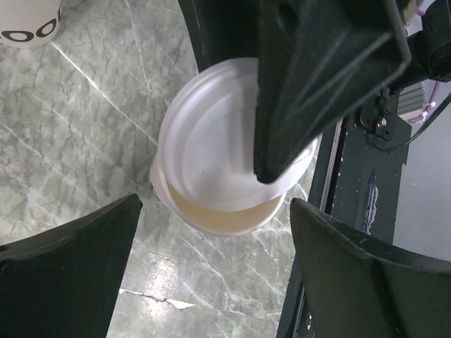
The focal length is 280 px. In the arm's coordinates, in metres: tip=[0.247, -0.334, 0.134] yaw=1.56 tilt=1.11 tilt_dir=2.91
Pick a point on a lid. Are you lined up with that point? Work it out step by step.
Lid: at (212, 148)
Going straight down, the gripper lands at: (213, 203)
Error right in the picture: about -0.009 m
Error up in the picture: about 0.025 m
Picture right, in the arm's axes = (cos(yaw), sin(yaw)) = (cos(1.56), sin(1.56)) = (0.011, 1.000)
Picture up, in the arm's axes = (-sin(yaw), cos(yaw)) = (-1.000, 0.011)
Move = error right * picture right + error up * picture up = -0.009 * (0.011, 1.000) + 0.025 * (-1.000, 0.011) = (-0.025, -0.009) m
Target = tip + move = (0.247, -0.334) + (-0.025, -0.009) = (0.222, -0.343) m
Length of the move = sqrt((-0.025)^2 + (-0.009)^2) = 0.027 m
Lined up (within 0.02 m)? 0.027 >= 0.02, so no
